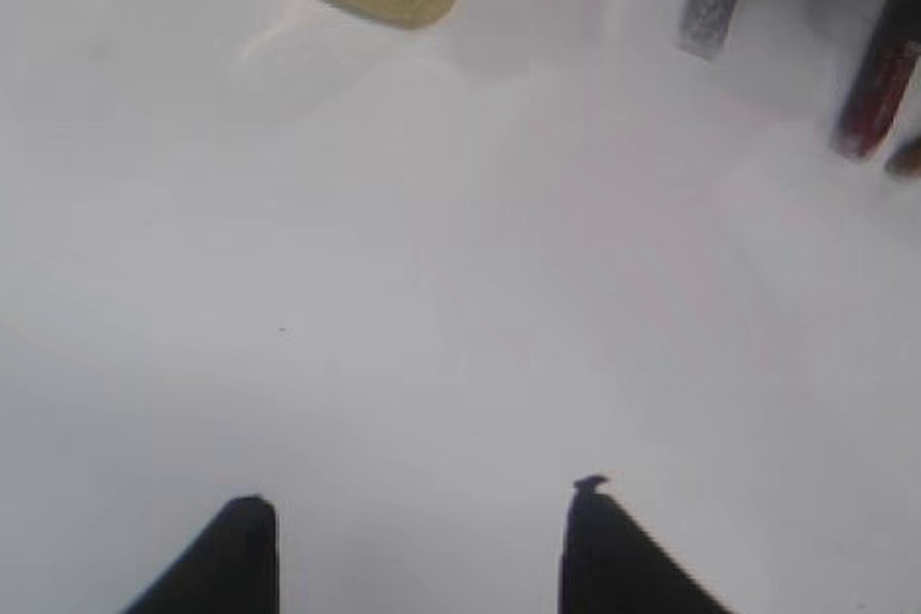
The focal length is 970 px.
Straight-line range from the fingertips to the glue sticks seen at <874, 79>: thirty-one centimetres.
